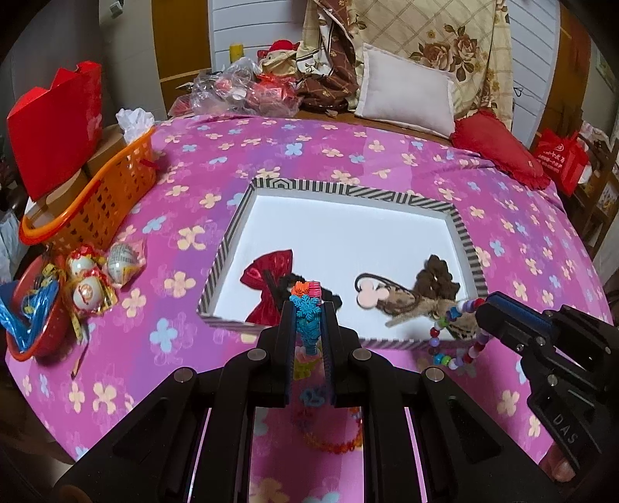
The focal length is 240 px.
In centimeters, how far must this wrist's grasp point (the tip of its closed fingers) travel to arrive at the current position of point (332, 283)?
15.1

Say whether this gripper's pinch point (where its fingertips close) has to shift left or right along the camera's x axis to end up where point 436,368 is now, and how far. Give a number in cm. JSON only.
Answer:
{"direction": "right", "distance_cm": 4.5}

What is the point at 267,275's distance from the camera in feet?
0.860

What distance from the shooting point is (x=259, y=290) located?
26.9 cm

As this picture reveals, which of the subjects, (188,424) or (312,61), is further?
(312,61)

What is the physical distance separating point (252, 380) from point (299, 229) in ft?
0.886

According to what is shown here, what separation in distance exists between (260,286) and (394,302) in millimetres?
151

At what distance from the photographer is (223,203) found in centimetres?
36.8

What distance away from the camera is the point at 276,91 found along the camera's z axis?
2.242 feet

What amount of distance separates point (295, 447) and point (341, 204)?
32.7 centimetres

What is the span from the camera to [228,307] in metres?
0.254

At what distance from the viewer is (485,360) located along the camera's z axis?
8.30 inches

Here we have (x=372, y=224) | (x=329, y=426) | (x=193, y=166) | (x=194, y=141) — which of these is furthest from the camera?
(x=194, y=141)

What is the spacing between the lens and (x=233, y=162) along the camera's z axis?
1.476 feet

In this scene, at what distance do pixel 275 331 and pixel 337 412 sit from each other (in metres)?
0.155

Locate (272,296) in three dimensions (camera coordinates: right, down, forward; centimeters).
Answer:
(-3.5, 4.5, 24.6)

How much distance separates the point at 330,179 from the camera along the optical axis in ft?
1.364

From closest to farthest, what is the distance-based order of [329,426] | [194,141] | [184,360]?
[329,426], [184,360], [194,141]

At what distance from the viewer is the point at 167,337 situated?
0.741 feet

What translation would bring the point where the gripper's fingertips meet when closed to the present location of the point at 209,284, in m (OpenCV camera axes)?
(-0.101, -0.002, 0.106)

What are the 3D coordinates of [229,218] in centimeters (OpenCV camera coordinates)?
(-11.5, -5.2, 34.3)

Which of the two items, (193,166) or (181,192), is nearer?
(181,192)

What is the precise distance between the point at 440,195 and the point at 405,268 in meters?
0.225

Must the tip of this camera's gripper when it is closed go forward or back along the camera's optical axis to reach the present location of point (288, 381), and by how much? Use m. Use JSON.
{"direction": "back", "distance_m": 0.059}

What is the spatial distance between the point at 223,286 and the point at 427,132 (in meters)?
0.857

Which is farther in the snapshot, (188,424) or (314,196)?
(314,196)

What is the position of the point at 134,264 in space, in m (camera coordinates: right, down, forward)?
(-0.232, 0.015, 0.260)
